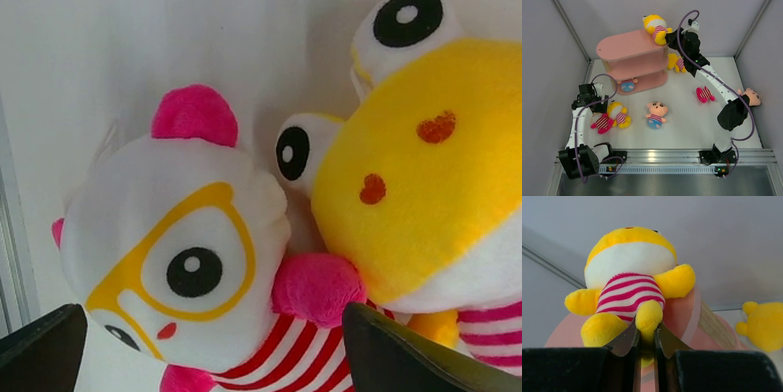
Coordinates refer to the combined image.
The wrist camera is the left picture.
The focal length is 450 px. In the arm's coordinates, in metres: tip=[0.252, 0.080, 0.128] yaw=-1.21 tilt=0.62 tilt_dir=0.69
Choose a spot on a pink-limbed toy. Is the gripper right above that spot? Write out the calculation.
Pink-limbed toy: at (181, 257)
Going straight down, the gripper lands at: (229, 285)
Error right in the image ≈ -0.018 m
Error up in the image ≈ 0.011 m
Image right, in the arm's axes = (cos(yaw), sin(yaw)) = (cos(-1.21), sin(-1.21)) = (0.353, -0.936)
Image up, in the arm's axes = (-sin(yaw), cos(yaw)) = (0.936, 0.353)
Move = error right * image right + error up * image up = -0.018 * (0.353, -0.936) + 0.011 * (0.936, 0.353) = (0.004, 0.021) m
Target = tip + move = (0.252, 0.080) + (0.004, 0.021) = (0.256, 0.101) m
Length of the move = sqrt(0.004^2 + 0.021^2) = 0.021 m
Lined up (within 0.02 m)? 0.021 >= 0.02, so no
